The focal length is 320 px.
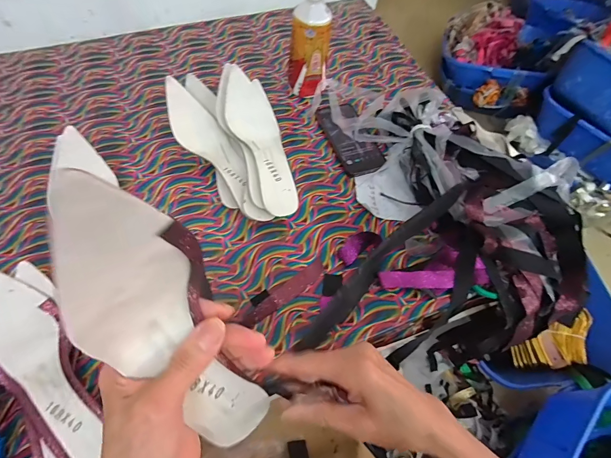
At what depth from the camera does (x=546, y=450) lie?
76.2 centimetres

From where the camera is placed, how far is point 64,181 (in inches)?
4.41

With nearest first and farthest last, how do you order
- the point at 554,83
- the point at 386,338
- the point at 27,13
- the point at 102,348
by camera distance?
1. the point at 102,348
2. the point at 386,338
3. the point at 27,13
4. the point at 554,83

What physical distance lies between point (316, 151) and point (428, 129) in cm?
18.7

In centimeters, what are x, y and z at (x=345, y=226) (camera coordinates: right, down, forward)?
(6.1, -0.3, 50.0)

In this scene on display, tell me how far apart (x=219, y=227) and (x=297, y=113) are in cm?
28.2

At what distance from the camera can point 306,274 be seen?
1.494 feet

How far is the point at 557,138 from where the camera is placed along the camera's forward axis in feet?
4.528

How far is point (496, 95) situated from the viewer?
1602mm

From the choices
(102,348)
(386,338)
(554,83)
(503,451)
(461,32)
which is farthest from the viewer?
(461,32)

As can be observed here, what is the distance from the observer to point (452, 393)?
1059mm

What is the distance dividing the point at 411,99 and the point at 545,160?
4.041 feet

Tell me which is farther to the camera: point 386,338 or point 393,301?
point 386,338

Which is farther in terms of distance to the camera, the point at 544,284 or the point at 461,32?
the point at 461,32

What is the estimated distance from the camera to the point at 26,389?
338mm

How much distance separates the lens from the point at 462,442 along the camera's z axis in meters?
0.270

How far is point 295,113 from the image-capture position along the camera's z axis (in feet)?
2.018

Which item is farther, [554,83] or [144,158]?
[554,83]

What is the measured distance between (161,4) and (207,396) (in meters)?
0.846

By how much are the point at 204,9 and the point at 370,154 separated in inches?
22.74

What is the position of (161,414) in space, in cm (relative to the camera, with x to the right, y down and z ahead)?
(-8.4, 10.8, 18.6)

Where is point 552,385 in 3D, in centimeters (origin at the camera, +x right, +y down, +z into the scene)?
(74.7, 47.6, 100.4)

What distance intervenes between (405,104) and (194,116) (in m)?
0.357
